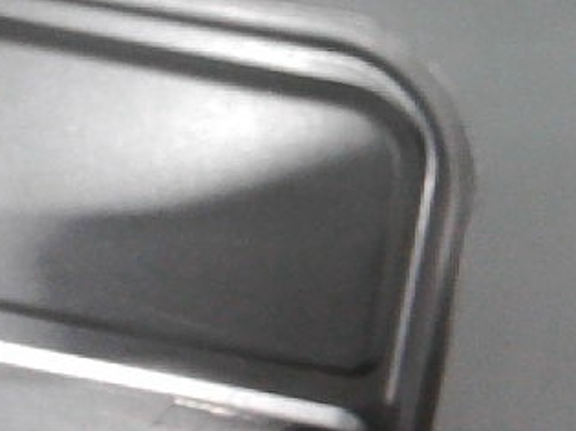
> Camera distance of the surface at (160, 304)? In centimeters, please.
12.8 centimeters.
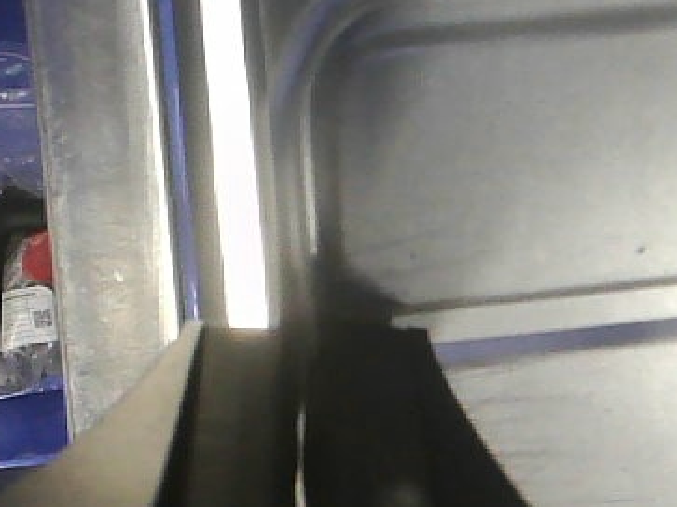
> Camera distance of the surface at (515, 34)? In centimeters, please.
11.7 centimeters.
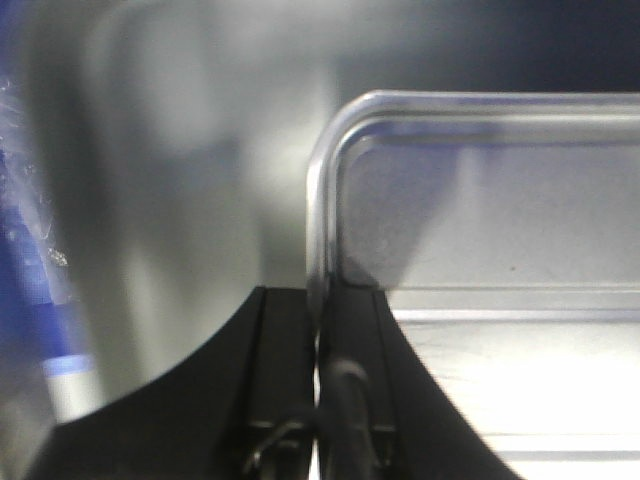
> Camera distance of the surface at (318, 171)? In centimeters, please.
11.1 centimeters.
